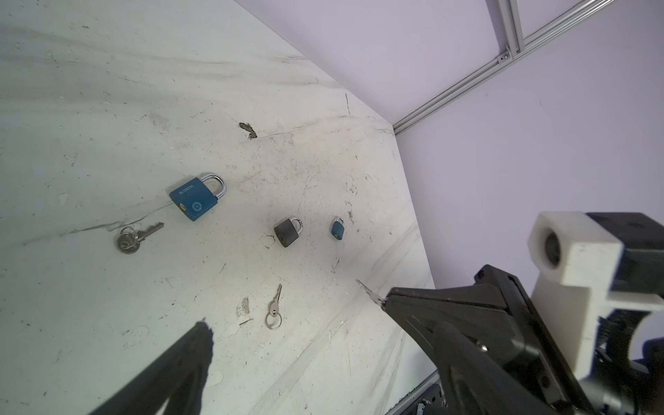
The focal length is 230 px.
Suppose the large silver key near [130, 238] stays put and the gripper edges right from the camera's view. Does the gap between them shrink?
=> No.
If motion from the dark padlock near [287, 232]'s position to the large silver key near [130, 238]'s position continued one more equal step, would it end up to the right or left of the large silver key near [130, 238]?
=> Left.
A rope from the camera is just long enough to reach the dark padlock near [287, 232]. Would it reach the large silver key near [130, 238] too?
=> Yes.
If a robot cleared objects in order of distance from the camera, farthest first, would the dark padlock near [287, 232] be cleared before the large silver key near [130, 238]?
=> Yes.
